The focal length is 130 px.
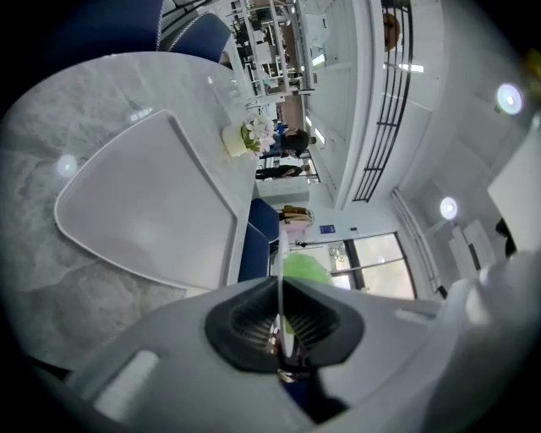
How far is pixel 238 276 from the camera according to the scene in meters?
0.501

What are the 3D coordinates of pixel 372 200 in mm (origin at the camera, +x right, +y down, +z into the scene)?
(3588, -553, 4090)

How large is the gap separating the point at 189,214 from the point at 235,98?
72.2 cm

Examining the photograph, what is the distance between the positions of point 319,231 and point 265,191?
230.2cm

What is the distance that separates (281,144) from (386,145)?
8.823 feet

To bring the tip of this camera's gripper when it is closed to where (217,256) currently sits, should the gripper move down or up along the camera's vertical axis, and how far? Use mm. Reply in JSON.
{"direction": "down", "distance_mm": 67}

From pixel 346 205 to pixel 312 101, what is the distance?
14.437ft

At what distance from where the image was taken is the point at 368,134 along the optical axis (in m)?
2.070

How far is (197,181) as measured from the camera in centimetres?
28.0

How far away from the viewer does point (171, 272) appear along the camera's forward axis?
183 mm

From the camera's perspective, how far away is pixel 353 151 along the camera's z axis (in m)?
2.542

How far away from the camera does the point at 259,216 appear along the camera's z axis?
106.3 cm

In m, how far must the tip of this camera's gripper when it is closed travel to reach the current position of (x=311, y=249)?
3.976

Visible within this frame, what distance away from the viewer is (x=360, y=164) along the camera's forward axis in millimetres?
2717

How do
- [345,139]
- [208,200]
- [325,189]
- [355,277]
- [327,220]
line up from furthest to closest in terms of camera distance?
[325,189], [327,220], [355,277], [345,139], [208,200]

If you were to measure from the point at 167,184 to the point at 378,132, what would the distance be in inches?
146.22

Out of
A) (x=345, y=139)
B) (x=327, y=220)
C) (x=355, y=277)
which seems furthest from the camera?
(x=327, y=220)

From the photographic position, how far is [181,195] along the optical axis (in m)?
0.230

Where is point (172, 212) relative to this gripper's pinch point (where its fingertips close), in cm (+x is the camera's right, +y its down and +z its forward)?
(-20.8, -5.7, 9.5)

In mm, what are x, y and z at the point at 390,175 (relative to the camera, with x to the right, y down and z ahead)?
(3631, -1247, 3131)

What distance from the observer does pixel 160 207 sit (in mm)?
180

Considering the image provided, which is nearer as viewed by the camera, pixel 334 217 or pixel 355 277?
pixel 355 277

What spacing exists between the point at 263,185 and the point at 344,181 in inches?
107.93

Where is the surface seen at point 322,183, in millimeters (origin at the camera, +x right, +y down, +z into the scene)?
(1822, -1252, 4783)

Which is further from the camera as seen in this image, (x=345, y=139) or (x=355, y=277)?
(x=355, y=277)

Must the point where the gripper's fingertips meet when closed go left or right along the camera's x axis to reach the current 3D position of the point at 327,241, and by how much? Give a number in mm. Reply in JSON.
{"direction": "right", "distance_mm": 1563}

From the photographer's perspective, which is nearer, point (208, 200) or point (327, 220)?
point (208, 200)
